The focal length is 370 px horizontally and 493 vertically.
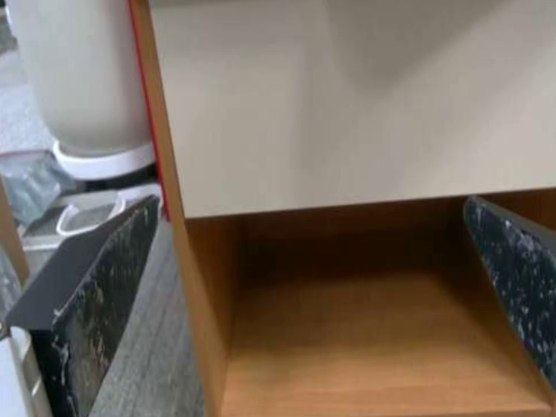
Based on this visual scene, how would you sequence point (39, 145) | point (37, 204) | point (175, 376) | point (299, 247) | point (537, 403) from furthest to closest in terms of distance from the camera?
point (39, 145) > point (37, 204) > point (299, 247) > point (175, 376) > point (537, 403)

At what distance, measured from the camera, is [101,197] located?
38.46 inches

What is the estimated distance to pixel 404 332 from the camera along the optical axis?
0.498m

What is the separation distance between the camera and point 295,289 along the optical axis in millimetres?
574

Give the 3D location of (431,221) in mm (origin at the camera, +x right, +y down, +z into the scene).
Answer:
(271, 17, 659)

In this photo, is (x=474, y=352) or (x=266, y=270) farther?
(x=266, y=270)

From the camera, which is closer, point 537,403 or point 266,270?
point 537,403

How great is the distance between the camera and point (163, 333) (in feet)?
2.085

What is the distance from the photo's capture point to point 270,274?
0.603 m

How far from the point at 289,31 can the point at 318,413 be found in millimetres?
320

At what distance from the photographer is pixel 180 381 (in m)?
0.561

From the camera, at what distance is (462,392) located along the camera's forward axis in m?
0.428

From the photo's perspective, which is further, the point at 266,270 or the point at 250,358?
the point at 266,270

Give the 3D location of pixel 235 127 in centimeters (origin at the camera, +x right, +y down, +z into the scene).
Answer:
(-3.2, -4.6, 27.9)

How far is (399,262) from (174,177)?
420mm

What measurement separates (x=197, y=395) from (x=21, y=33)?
0.761 meters

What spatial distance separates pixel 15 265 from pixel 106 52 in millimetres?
397

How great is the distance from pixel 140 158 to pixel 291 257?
22.14 inches

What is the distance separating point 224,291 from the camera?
1.543 feet

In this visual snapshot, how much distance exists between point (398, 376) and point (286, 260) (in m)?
0.237

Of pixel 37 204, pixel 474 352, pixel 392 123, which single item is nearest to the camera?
pixel 392 123

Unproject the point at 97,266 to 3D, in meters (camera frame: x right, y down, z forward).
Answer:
(-0.043, 0.010, 0.089)

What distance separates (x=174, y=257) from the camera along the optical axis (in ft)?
2.560
